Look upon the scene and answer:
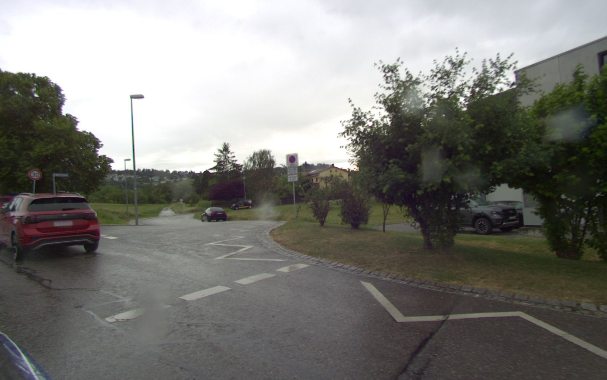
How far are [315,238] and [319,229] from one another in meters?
2.18

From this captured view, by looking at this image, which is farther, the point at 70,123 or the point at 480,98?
the point at 70,123

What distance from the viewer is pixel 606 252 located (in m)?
6.85

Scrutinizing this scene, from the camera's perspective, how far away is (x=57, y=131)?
21.7m

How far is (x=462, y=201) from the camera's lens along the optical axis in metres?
5.87

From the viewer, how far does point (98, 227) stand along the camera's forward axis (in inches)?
313

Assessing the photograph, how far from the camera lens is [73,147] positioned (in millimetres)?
22520

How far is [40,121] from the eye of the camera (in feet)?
77.4

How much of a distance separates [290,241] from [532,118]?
6477mm

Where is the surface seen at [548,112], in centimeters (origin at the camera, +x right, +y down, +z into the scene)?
(509, -157, 722)

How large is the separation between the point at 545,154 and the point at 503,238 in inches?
398

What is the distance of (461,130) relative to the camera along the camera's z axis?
5.52 m

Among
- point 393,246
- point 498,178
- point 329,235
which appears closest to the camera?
point 498,178

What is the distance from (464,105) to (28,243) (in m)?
8.85

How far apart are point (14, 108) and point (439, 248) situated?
85.7ft

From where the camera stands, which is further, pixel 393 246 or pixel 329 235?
pixel 329 235

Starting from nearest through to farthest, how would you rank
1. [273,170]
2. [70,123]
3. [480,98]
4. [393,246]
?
[480,98] → [393,246] → [70,123] → [273,170]

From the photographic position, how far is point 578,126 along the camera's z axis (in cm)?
623

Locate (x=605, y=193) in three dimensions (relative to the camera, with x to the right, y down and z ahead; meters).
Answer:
(5.66, 0.07, 6.53)

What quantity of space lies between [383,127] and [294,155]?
10.8 m

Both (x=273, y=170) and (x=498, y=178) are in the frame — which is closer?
(x=498, y=178)

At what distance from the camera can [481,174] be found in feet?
17.7

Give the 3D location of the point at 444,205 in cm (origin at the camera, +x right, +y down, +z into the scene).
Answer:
(334, 35, 819)
